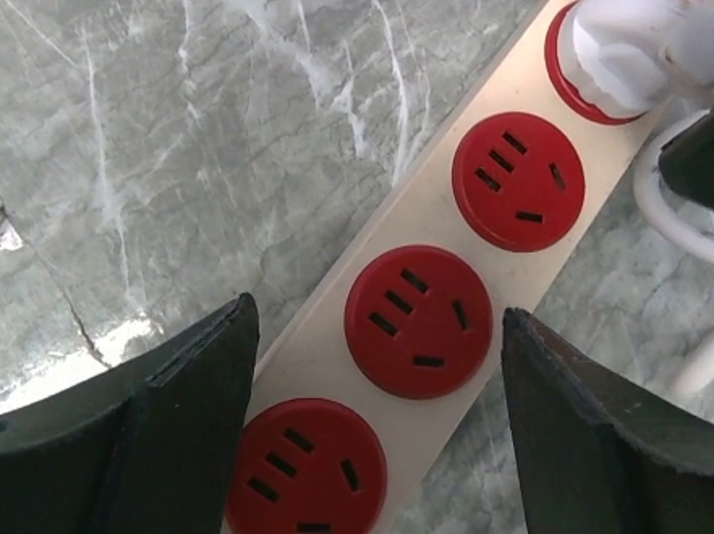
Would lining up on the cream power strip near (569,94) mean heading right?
yes

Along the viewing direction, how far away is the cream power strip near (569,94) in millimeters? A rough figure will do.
170

